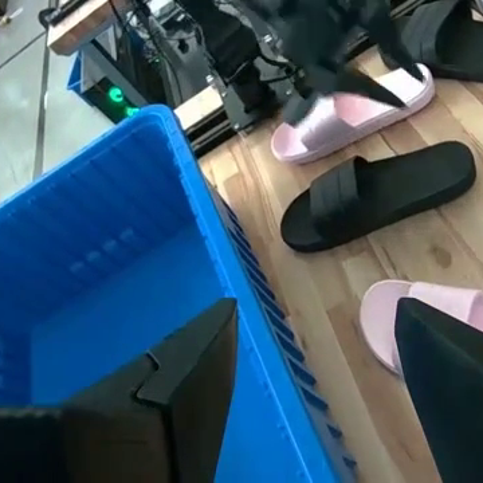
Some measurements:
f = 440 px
Q1. what depth is the strap at [334, 196] at
(in centimeters)
A1. 54.1 cm from the camera.

Q2. Roughly how long would you say the black slide at [365, 195] is? (in centimeters)
A2. It comes to about 25.4 cm.

Q3. Tell me how far into the scene the black slide at [365, 195] sits, measured from the camera. (in centimeters)
A3. Looks like 55.3 cm.

